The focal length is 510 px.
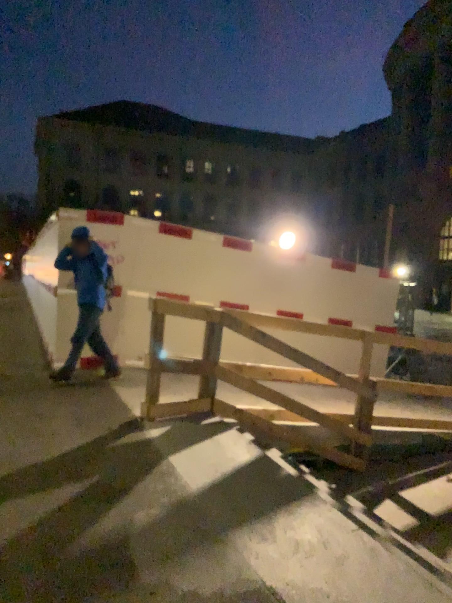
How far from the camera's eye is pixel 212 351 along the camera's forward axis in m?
4.75

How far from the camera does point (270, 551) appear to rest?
2424 millimetres

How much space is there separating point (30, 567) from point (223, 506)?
3.44ft

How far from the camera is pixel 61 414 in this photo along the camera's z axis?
4.54 meters

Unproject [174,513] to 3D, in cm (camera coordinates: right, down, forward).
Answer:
(-28, 120, 278)

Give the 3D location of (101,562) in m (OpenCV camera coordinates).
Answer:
(-0.57, 1.23, 2.32)

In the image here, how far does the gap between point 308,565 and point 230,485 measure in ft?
2.95

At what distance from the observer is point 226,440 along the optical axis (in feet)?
12.9

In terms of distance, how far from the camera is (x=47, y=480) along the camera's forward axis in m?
3.18

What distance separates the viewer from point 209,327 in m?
4.70

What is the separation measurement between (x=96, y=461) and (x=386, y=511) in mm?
2572

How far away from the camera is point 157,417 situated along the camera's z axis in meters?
4.49

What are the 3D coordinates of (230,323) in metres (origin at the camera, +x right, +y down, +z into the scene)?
(0.05, 0.26, 4.69)

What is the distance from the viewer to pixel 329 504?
3.01m

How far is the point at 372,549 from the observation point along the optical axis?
8.12 feet
